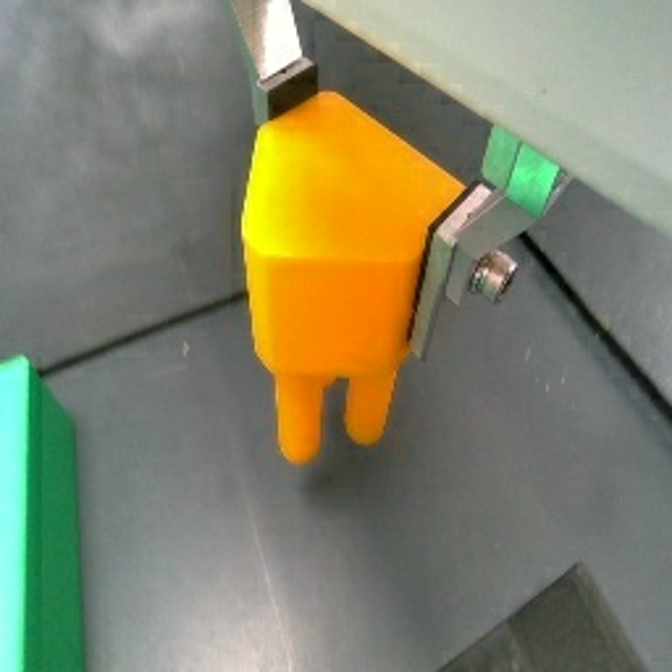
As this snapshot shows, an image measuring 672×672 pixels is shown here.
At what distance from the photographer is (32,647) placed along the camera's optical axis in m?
0.158

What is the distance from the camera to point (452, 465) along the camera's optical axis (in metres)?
0.240

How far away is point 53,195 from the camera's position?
0.255 m

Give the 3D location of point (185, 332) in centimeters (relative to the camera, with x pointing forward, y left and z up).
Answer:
(28.7, 10.0, 0.4)

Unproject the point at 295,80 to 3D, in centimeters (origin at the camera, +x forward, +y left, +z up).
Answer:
(14.4, 1.2, 6.8)

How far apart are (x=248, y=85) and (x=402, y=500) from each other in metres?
0.226

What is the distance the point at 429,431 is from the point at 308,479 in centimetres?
7.6

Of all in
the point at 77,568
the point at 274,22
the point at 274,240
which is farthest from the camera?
the point at 77,568

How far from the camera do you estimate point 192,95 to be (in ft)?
0.891

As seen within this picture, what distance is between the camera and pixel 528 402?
26.0 cm

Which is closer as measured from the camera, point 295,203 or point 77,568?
point 295,203

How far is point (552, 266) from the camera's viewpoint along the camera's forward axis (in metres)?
0.312

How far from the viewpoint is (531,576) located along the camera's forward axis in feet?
0.691

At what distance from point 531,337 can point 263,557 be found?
0.208 meters

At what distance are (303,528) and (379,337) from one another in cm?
12.1

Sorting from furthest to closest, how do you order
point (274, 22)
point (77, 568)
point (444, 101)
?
1. point (444, 101)
2. point (77, 568)
3. point (274, 22)

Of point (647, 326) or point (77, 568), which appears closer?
point (77, 568)

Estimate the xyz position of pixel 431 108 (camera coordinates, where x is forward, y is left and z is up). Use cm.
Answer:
(32.1, -8.1, 13.5)

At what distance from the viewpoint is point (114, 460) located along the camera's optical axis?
0.241 meters

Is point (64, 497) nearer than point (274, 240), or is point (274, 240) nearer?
point (274, 240)

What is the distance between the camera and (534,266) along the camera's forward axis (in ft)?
1.044

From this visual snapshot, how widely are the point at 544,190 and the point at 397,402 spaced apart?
178mm

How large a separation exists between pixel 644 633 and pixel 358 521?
143 millimetres
